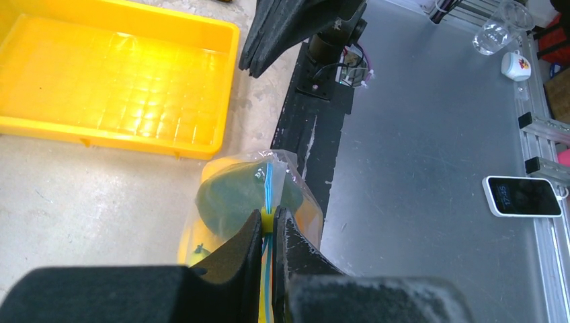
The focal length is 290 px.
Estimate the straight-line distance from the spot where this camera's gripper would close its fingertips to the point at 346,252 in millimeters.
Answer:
320

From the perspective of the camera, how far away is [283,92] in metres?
0.531

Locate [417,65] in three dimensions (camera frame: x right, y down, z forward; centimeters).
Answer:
(27.9, -21.5, 62.8)

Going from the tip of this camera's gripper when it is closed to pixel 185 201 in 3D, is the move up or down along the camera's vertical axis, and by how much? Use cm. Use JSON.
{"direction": "down", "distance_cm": 3.0}

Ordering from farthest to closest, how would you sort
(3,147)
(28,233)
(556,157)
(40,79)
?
1. (556,157)
2. (40,79)
3. (3,147)
4. (28,233)

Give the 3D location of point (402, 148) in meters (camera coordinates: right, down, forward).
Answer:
(0.208, -0.029, 0.531)

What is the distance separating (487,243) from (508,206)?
0.086 m

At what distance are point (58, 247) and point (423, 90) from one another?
2.207 feet

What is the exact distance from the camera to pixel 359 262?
0.432 m

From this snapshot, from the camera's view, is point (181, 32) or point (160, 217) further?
point (181, 32)

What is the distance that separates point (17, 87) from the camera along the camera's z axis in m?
0.424

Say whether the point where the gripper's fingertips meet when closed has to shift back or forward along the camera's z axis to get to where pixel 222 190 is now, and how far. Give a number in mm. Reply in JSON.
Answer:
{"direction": "forward", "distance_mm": 43}

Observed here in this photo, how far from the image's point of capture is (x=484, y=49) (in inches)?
26.97

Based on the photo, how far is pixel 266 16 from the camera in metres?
0.125

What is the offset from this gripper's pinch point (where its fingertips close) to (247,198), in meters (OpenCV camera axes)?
(-0.017, -0.004, 0.027)

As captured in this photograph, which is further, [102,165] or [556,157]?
[556,157]

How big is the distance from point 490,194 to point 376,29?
1.370 feet

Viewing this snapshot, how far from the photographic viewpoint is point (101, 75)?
18.19 inches

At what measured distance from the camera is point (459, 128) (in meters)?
0.582

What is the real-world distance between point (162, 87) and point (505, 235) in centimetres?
64.8

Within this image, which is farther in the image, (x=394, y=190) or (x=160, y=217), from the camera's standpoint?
(x=394, y=190)

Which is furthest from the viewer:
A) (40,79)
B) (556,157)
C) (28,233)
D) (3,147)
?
(556,157)

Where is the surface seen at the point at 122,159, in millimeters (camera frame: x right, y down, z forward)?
(-245, -6, 420)

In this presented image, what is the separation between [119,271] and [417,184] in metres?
0.537

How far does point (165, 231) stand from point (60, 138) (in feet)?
0.631

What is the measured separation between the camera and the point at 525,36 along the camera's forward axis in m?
0.762

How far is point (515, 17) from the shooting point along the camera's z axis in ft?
2.205
